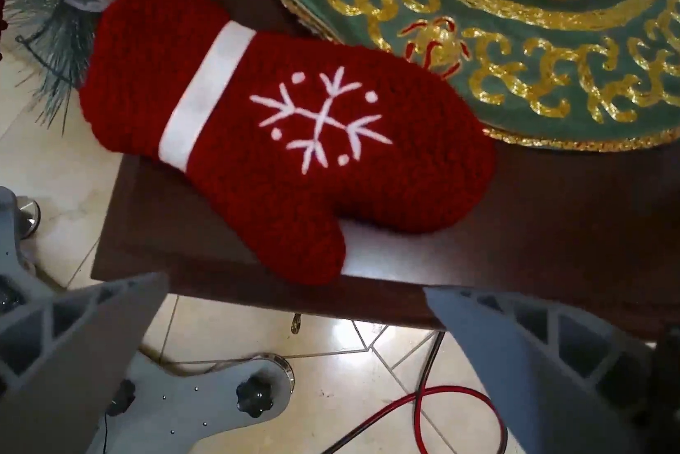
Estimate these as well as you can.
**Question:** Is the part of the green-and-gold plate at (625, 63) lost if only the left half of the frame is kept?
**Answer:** Yes

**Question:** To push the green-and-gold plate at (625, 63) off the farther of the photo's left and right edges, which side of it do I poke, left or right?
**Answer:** Right

